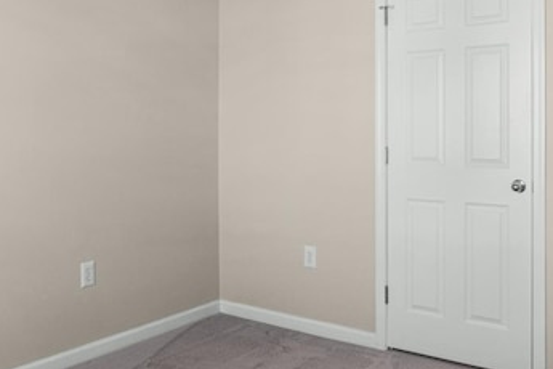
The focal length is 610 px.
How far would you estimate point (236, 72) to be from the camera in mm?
3953

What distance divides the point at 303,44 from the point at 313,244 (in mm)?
1208

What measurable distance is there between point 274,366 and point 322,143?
127cm

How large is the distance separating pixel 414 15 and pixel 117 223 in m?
1.98

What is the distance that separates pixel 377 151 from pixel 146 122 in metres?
1.33

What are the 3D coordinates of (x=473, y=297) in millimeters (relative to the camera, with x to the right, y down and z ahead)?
(1007, 571, 3155)

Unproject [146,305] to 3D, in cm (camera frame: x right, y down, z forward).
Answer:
(-75, 69, 364)

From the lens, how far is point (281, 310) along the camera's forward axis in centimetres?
387

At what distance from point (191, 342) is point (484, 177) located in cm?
187

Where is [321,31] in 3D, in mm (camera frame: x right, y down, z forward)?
(268, -910, 3566)

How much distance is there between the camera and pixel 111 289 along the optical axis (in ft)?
11.2

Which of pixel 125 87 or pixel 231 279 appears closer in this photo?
pixel 125 87

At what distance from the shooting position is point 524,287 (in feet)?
9.81

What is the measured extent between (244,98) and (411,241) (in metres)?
1.40

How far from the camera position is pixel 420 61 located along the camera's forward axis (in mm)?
3215

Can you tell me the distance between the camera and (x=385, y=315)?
11.3 ft

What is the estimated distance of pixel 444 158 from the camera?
10.5 feet

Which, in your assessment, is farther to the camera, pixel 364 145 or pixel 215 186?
pixel 215 186

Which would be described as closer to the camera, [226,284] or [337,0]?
[337,0]

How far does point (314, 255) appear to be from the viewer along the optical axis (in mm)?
3705

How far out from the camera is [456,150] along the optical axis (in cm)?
315
